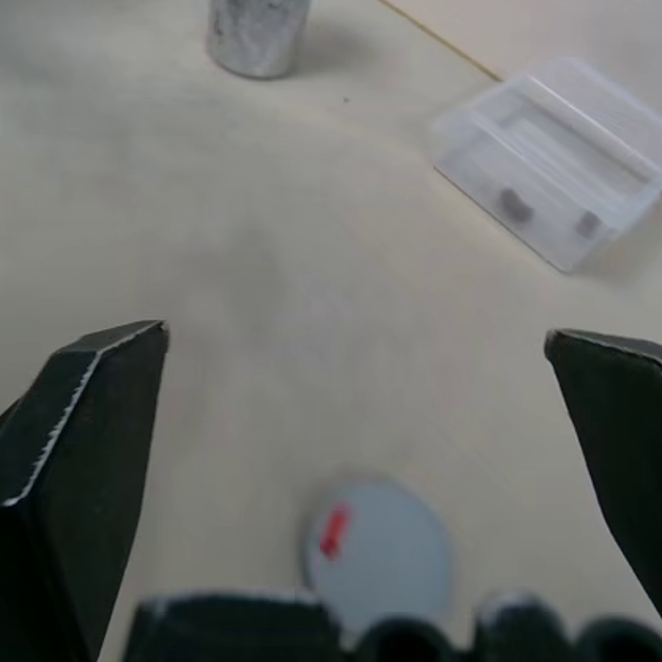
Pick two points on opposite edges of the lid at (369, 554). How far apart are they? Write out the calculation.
Actual size ≈ 4.8 cm
Opposite edges: (303, 565), (449, 542)
Size in pixels = √((449 − 303)² + (565 − 542)²) = 148 px
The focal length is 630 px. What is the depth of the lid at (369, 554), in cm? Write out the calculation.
Distance from the camera = focal length × actual size / size in pixels = 630 × 4.8 / 148 = 20.4 cm
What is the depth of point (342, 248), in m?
0.28
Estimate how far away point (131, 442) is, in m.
0.08
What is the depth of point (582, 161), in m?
0.34
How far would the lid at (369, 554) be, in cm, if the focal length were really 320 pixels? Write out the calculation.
Distance from the camera = focal length × actual size / size in pixels = 320 × 4.8 / 148 = 10.4 cm
